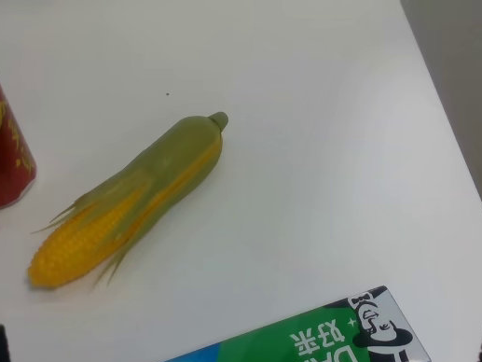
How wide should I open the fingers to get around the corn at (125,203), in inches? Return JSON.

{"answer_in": 2}

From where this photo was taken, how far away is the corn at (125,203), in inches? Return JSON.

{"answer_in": 16}

